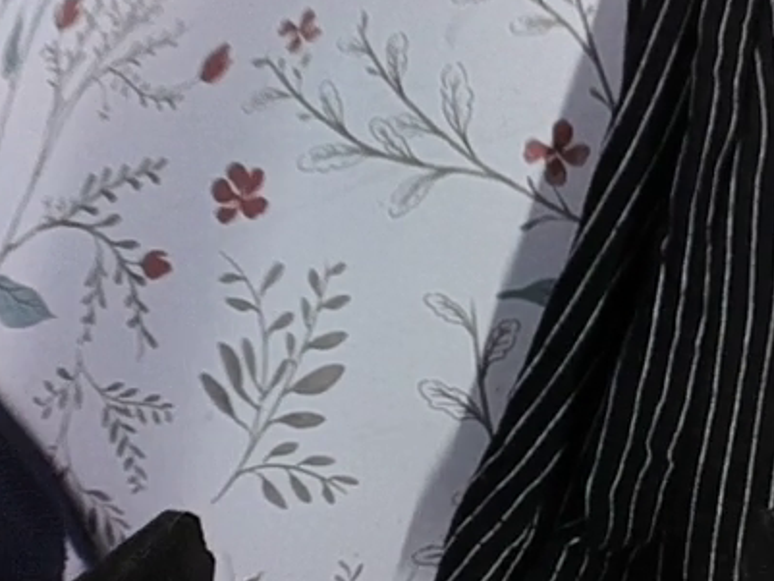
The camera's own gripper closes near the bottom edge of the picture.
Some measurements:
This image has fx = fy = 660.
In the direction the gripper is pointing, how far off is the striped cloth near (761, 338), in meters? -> Close to 0.031 meters.
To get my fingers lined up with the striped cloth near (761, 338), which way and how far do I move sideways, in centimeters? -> About 5.3 centimeters right.
